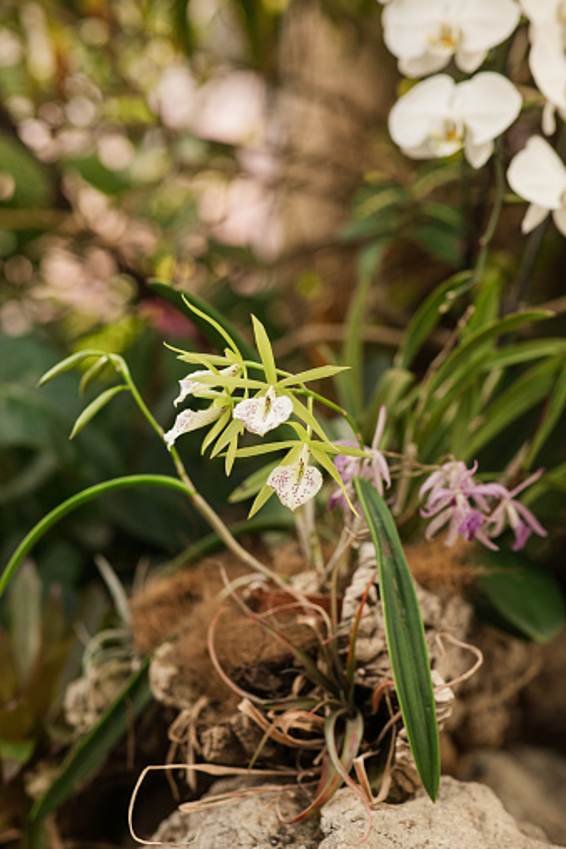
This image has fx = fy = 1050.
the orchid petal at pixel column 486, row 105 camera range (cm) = 72.1
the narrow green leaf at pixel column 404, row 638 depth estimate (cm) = 62.9
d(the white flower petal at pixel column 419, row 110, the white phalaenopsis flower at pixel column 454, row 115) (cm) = 2.8
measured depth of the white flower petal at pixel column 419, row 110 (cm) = 74.8
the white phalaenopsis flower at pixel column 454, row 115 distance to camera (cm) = 73.4
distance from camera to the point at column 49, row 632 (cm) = 86.9
